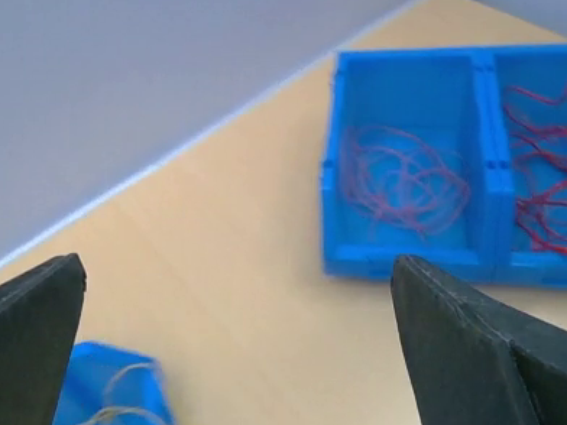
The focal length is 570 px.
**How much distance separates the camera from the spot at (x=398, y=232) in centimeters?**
59.4cm

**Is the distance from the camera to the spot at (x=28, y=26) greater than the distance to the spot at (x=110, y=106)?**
nope

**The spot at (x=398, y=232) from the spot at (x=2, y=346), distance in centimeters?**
52.0cm

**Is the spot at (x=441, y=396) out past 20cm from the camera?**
nope

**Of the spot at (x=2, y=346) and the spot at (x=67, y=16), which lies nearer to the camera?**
the spot at (x=2, y=346)

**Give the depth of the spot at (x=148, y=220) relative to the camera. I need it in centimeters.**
65.2cm

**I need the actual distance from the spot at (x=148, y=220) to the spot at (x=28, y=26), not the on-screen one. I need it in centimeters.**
24.3cm

